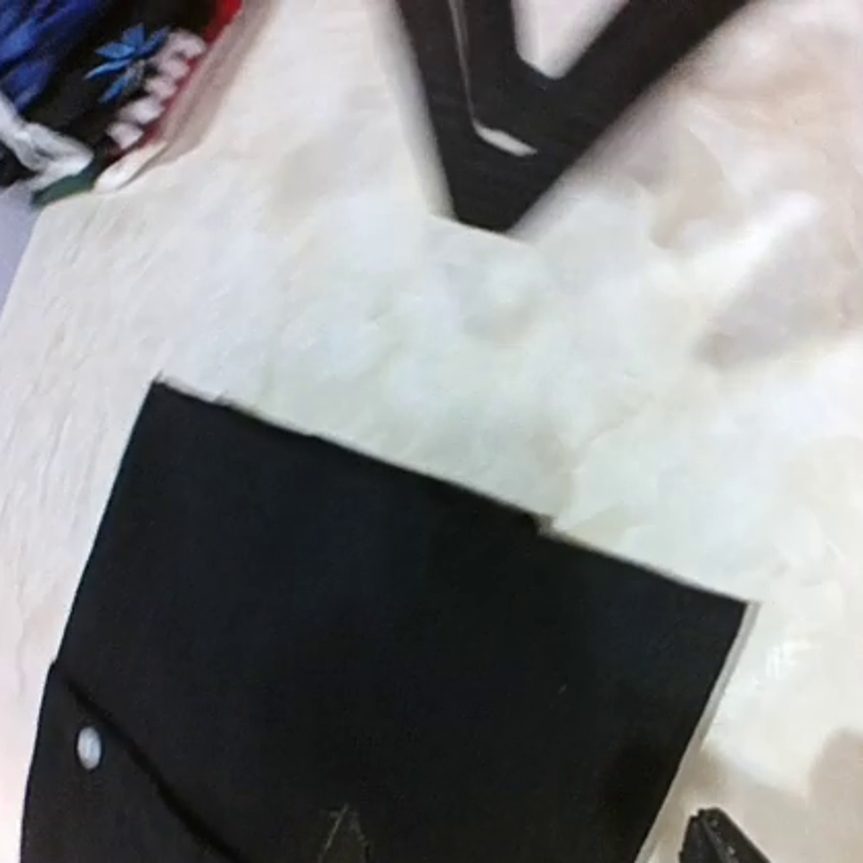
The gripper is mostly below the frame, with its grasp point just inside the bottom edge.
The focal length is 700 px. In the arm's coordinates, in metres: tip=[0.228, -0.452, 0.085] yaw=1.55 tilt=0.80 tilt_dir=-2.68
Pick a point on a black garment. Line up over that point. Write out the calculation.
Black garment: at (316, 629)
Spot straight below the gripper: (649, 776)
Gap right in the picture ≈ -0.088 m
Gap up in the picture ≈ 0.035 m
Picture right, in the arm's axes = (cos(yaw), sin(yaw)) = (cos(1.55), sin(1.55)) = (0.021, 1.000)
Picture up, in the arm's axes = (-sin(yaw), cos(yaw)) = (-1.000, 0.021)
Move = gap right × picture right + gap up × picture up = -0.088 × (0.021, 1.000) + 0.035 × (-1.000, 0.021) = (-0.037, -0.087) m
Target = tip + move = (0.228, -0.452) + (-0.037, -0.087) = (0.191, -0.539) m
Length of the move = √((-0.037)² + (-0.087)²) = 0.095 m
Lined up before moving (within 0.02 m)? 0.095 ≥ 0.02, so no
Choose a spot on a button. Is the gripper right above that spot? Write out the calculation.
Button: at (87, 740)
Spot straight below the gripper: (649, 776)
Gap right in the picture ≈ -0.194 m
Gap up in the picture ≈ -0.010 m, ignoring height (the point only appears above the landing spot because of the viewpoint)
Picture right, in the arm's axes = (cos(yaw), sin(yaw)) = (cos(1.55), sin(1.55)) = (0.021, 1.000)
Picture up, in the arm's axes = (-sin(yaw), cos(yaw)) = (-1.000, 0.021)
Move = gap right × picture right + gap up × picture up = -0.194 × (0.021, 1.000) + (-0.010) × (-1.000, 0.021) = (0.006, -0.194) m
Target = tip + move = (0.228, -0.452) + (0.006, -0.194) = (0.234, -0.646) m
Length of the move = √(0.006² + (-0.194)²) = 0.194 m
Lined up (within 0.02 m)? 0.194 ≥ 0.02, so no
